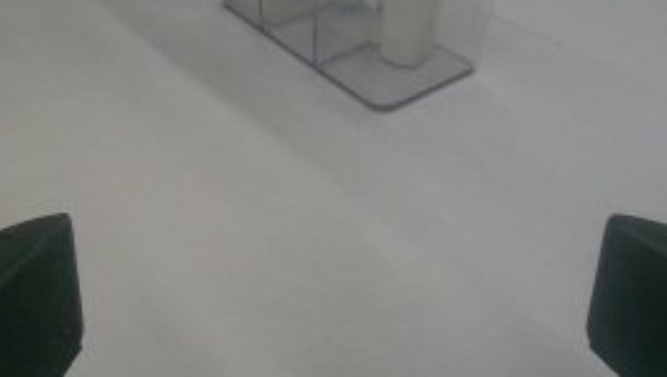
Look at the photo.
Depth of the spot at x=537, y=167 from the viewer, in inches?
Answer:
8.1 in
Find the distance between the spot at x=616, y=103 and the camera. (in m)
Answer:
0.238 m
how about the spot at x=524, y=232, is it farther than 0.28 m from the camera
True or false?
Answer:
false
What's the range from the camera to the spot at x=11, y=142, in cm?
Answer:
19.9 cm
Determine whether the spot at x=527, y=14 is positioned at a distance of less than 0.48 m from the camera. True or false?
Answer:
true
